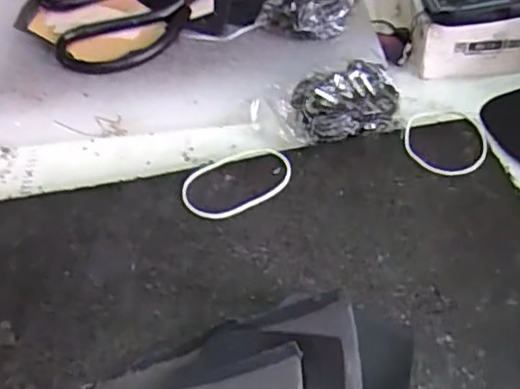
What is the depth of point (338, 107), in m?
0.392
